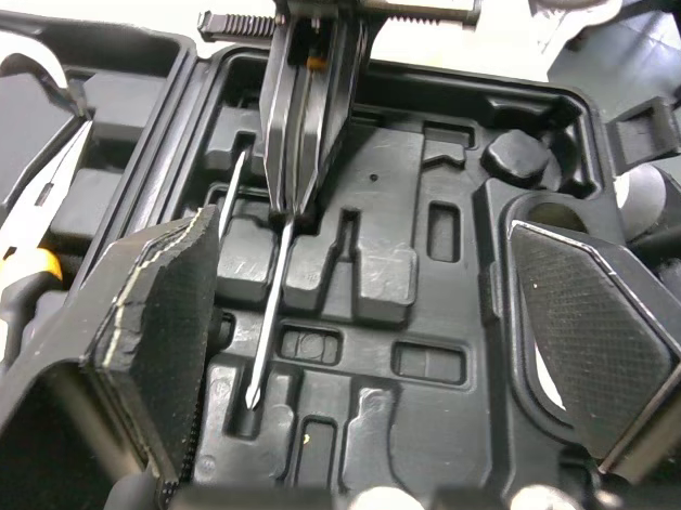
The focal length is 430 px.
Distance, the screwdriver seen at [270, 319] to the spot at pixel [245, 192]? 63 mm
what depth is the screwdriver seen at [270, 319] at Maybe 158 mm.
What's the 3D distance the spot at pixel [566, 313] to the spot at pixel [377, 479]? approx 83 mm
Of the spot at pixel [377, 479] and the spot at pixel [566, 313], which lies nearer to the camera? The spot at pixel [566, 313], I think.
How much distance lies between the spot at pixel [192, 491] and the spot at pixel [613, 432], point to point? Estimated: 64 mm.
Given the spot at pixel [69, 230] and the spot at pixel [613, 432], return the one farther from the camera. It's the spot at pixel [69, 230].
